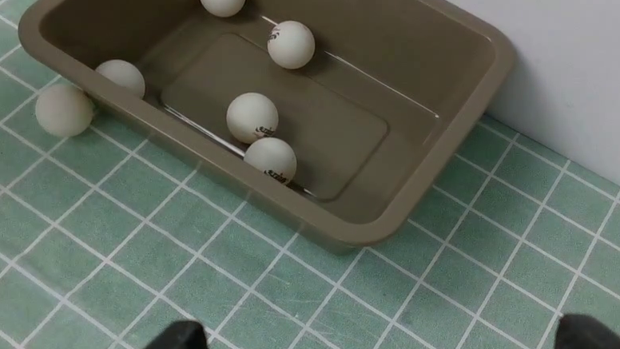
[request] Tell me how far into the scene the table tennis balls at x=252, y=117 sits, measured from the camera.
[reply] 56.6 cm
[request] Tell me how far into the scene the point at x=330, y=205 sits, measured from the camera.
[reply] 55.8 cm
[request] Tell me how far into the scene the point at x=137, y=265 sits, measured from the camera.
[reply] 52.2 cm
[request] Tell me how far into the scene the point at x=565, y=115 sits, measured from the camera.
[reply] 57.8 cm
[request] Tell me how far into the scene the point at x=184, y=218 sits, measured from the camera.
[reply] 54.6 cm
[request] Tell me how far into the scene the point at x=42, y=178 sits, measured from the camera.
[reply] 55.6 cm
